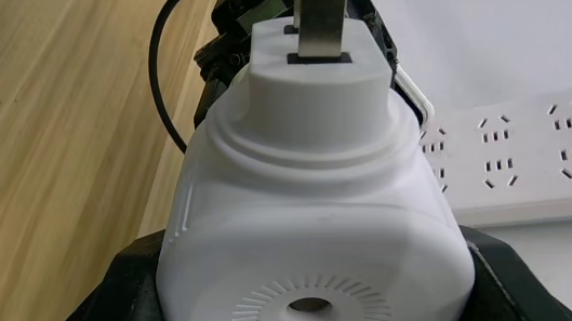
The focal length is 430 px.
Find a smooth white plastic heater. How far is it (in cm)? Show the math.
Pixel: (315, 271)
Endpoints: (173, 205), (448, 205)
Size in the image = 448 - 173 = 275 px
Physical size ~ 4.7 cm
Distance = focal length * physical size / size in the image = 430 * 4.7 / 275 = 7.3 cm
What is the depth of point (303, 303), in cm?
8.1
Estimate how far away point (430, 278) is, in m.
0.069
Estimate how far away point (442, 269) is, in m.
0.068
